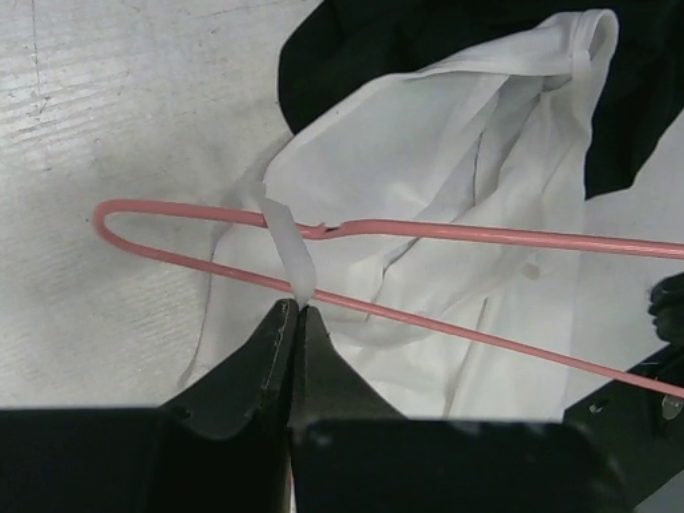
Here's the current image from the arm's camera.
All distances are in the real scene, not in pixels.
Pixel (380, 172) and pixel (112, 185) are 5.3 in apart.
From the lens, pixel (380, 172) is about 11.1 in away.
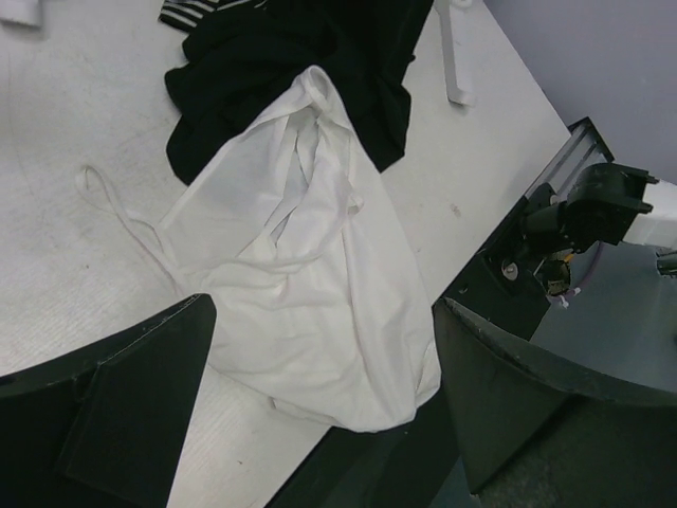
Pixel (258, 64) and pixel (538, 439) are 14.9 in apart.
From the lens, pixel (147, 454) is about 3.9 in away.
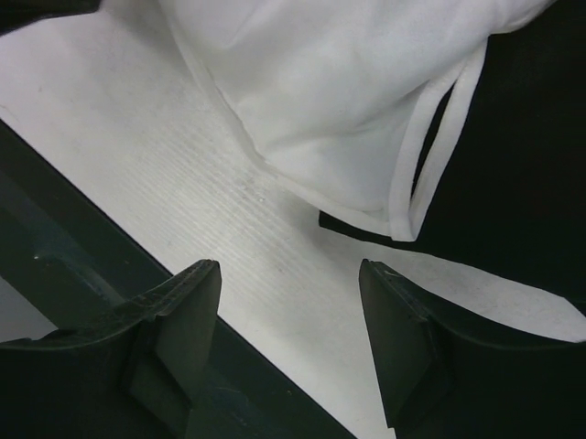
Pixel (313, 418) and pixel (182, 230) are 6.0 in apart.
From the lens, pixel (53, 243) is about 10.6 in away.
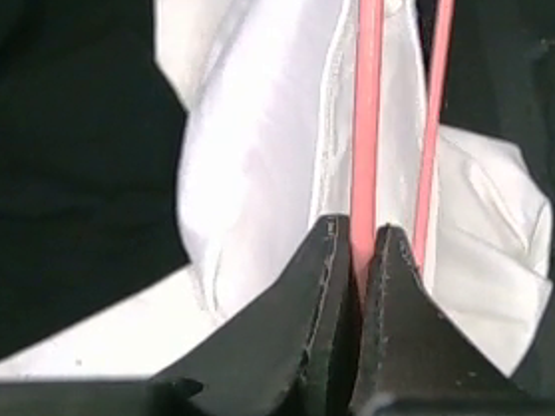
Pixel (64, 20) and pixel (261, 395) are 15.8 in apart.
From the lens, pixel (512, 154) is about 16.7 in away.
